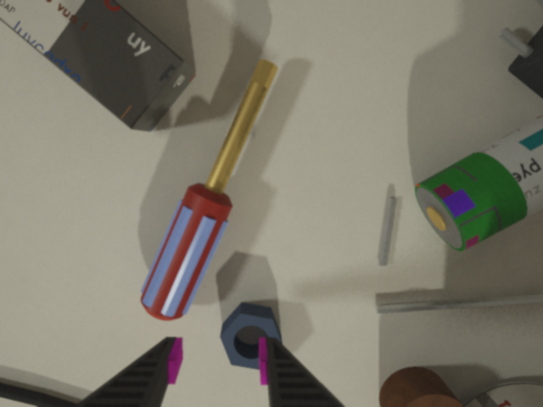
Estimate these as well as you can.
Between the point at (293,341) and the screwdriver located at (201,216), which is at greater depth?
the point at (293,341)
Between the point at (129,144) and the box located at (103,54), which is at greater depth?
the point at (129,144)
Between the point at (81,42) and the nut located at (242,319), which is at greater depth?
the nut located at (242,319)
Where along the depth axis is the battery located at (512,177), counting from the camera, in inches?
approximately 6.0in
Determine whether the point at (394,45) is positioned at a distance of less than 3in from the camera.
no
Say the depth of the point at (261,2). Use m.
approximately 0.170m
